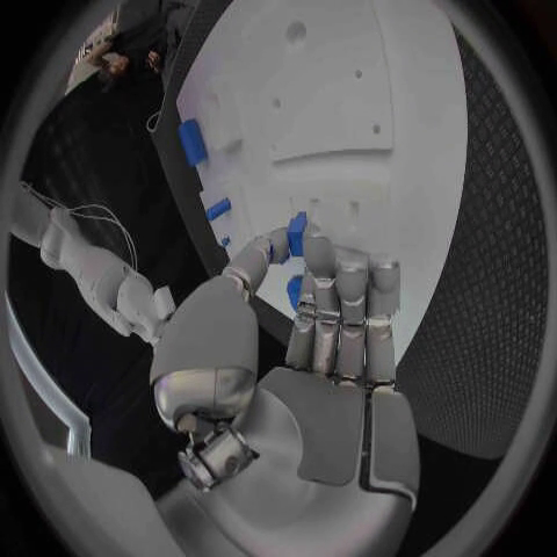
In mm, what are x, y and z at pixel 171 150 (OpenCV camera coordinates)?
(-306, -284, 316)

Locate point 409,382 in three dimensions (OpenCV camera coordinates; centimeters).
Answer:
(18.4, 12.0, 16.1)

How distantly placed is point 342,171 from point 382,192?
1.32 inches

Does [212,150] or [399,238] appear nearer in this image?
[399,238]

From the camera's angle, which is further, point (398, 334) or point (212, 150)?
point (212, 150)

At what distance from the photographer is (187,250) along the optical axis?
0.657 m

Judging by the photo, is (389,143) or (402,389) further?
(402,389)

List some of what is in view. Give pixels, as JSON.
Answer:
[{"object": "board", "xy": [383, 93]}]

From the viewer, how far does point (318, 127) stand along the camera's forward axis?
9.3 centimetres

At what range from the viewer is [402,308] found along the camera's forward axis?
0.125m

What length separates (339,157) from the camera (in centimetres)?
10.2

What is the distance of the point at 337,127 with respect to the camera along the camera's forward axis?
8.5 cm

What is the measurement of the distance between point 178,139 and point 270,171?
306mm

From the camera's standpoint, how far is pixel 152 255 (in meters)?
0.547

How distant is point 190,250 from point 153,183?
0.972 ft

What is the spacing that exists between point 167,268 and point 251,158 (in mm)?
678

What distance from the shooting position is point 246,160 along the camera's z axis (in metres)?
0.167

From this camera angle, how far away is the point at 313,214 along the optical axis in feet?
0.448
